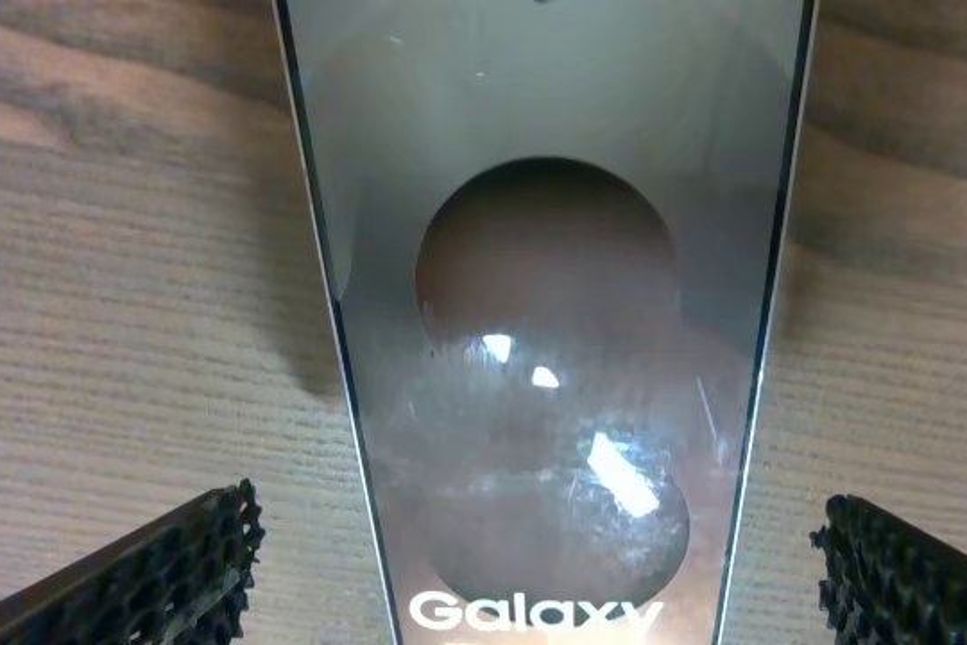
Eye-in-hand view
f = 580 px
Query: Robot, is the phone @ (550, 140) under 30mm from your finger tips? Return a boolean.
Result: false
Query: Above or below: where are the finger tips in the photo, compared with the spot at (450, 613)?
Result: above
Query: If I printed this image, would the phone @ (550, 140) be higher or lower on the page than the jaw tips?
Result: higher
